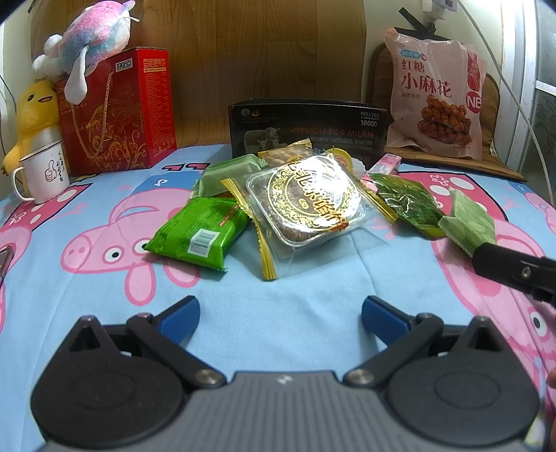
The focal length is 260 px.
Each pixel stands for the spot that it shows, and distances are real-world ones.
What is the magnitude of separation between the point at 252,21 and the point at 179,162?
28.5 cm

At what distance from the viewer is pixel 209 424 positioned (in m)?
0.043

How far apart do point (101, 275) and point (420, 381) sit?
0.213m

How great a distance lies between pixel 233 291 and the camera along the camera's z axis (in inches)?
6.33

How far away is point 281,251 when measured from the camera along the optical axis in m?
0.172

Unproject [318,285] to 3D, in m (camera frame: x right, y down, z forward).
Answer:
(0.022, 0.030, 0.164)

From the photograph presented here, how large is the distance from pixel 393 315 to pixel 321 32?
1.521 feet

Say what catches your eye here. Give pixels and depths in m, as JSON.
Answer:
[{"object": "bedsheet", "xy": [295, 278], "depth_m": 0.170}]

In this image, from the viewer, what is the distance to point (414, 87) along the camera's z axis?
1.160 feet

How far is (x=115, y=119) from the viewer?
312 millimetres

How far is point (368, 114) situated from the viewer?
283mm

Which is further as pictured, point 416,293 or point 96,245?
point 96,245

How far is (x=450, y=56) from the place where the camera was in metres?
0.311

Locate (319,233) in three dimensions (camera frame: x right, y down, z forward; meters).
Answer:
(0.023, -0.004, 0.173)

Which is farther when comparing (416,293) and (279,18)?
(279,18)

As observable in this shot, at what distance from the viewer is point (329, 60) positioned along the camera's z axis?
0.384m

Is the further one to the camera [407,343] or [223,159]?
[223,159]

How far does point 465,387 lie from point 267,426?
49 mm
